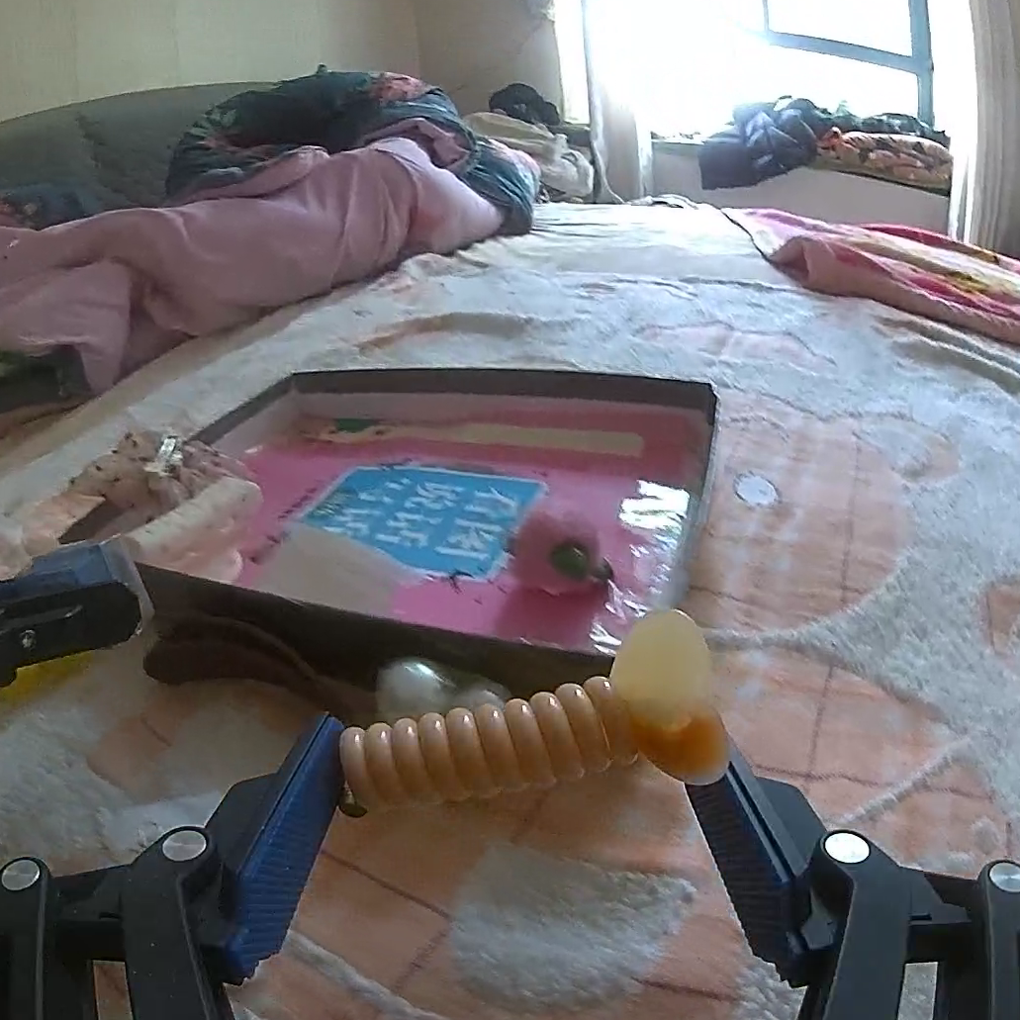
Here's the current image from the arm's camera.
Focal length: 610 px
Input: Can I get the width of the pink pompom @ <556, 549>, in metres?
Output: 0.04 m
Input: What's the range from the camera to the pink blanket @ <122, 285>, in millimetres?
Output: 606 mm
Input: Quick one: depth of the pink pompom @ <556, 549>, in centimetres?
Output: 22 cm
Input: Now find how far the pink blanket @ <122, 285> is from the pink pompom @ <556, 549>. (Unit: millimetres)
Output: 747 mm
